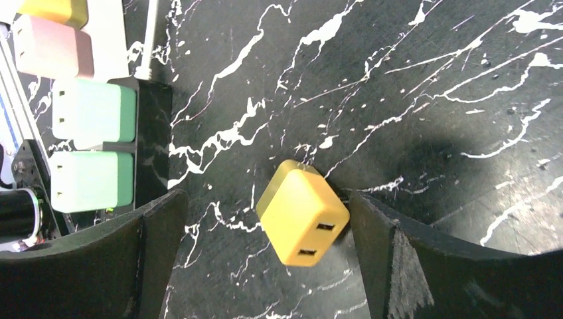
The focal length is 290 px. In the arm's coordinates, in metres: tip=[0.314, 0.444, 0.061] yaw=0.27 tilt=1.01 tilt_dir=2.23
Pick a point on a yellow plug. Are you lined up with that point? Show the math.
Yellow plug: at (303, 215)
Where the gripper would land if lowered straight down: (279, 194)
Offset right in the image ≈ 0.015 m
Offset up in the image ≈ -0.010 m
Image right, in the arm's axes = (cos(yaw), sin(yaw)) = (cos(0.27), sin(0.27)) = (0.964, 0.267)
Image up, in the arm's axes = (-sin(yaw), cos(yaw)) = (-0.267, 0.964)
Move = offset right × image right + offset up × image up = 0.015 × (0.964, 0.267) + (-0.010) × (-0.267, 0.964) = (0.017, -0.006) m
Goal = tip + move = (0.314, 0.444) + (0.017, -0.006) = (0.331, 0.438) m
Distance to move = √(0.017² + (-0.006)²) = 0.018 m
Lined up (within 0.02 m)? 0.018 < 0.02, so yes
